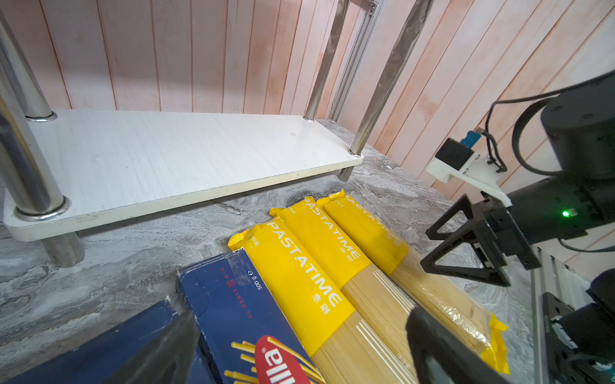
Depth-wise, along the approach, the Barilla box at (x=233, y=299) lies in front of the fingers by 2.8 in.
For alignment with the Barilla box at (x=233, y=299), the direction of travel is left.
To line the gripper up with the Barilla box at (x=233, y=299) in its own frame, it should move 2.4 in to the left and 3.0 in down.
